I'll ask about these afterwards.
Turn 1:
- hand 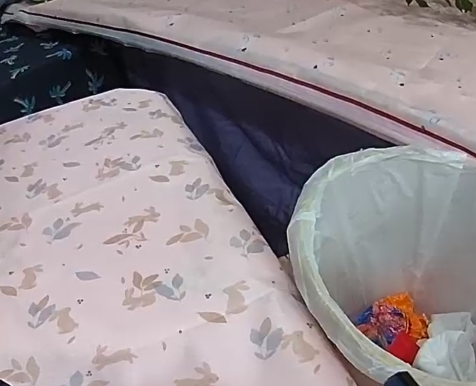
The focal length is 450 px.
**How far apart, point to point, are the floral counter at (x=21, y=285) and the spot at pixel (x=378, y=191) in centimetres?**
33.3 centimetres

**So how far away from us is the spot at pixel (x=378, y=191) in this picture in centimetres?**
42.2 centimetres

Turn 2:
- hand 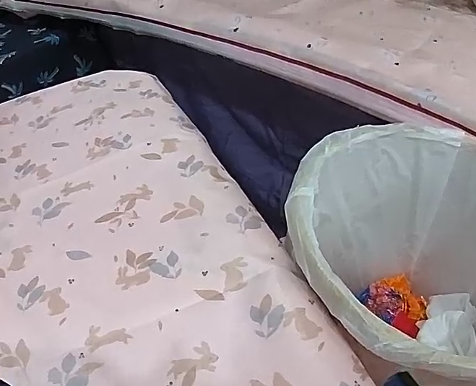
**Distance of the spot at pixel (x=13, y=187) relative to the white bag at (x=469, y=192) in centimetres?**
43.6 centimetres

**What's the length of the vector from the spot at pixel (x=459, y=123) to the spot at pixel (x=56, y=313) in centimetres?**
38.5 centimetres

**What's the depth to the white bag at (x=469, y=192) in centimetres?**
40.3 centimetres

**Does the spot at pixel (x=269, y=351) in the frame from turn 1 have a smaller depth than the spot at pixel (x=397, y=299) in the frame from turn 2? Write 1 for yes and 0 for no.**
1

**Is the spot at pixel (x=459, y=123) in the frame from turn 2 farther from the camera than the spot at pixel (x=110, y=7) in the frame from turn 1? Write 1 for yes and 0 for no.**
0

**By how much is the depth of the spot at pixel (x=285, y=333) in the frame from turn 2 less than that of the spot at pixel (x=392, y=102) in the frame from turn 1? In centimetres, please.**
17.9 centimetres

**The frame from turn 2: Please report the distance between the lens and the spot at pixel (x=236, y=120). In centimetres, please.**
82.3 centimetres

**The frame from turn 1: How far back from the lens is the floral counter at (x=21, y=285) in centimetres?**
31.3 centimetres

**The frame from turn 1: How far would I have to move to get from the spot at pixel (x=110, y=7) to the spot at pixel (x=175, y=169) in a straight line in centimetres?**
47.5 centimetres

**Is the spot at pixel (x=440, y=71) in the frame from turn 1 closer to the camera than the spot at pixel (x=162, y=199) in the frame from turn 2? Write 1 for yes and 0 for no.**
0

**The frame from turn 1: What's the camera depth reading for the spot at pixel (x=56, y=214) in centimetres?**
37.6 centimetres

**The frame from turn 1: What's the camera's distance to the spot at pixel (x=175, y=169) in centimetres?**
40.8 centimetres

